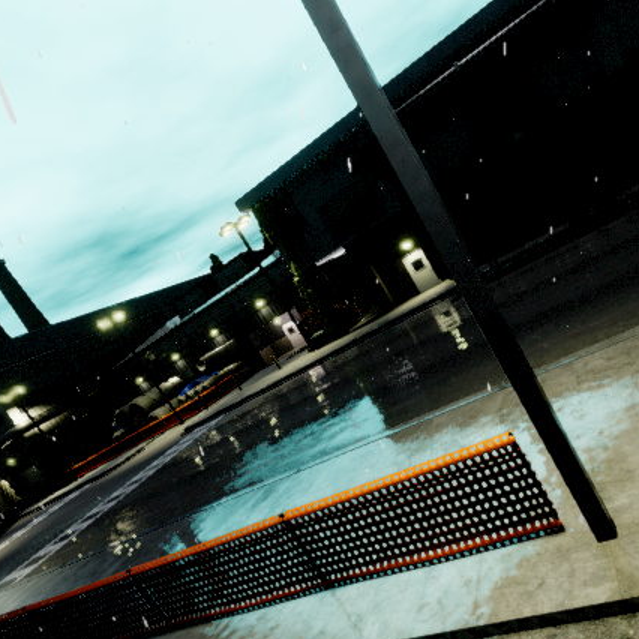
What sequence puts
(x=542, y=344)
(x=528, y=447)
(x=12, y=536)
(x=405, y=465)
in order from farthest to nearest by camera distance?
(x=12, y=536) → (x=542, y=344) → (x=405, y=465) → (x=528, y=447)

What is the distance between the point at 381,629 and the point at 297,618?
1410 mm

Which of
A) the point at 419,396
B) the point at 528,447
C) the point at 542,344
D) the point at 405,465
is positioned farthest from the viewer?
the point at 419,396

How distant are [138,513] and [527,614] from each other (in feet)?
55.7

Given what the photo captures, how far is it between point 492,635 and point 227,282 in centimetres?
4739

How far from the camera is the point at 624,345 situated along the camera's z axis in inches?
275

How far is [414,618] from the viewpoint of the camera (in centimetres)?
431

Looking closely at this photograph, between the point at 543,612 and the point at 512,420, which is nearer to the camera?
the point at 543,612

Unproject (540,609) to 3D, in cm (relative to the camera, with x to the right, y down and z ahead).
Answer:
(181, 238, 355)

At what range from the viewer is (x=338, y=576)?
577 centimetres

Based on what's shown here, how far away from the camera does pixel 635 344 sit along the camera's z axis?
6838 mm

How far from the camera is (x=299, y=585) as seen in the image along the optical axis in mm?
5809

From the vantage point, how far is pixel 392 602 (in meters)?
4.72

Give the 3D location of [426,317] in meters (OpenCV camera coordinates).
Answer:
(5.06, -0.03, 21.82)

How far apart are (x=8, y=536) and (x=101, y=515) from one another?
20920mm

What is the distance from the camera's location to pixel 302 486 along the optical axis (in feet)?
31.4

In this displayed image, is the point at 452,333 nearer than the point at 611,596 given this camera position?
No

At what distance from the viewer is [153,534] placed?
12.7 m

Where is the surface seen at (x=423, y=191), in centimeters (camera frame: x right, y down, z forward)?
(81, -95, 363)

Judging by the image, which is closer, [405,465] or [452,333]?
[405,465]

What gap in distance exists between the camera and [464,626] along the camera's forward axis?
387 cm

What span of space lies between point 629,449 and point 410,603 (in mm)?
2840

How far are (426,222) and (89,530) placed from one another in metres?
21.7
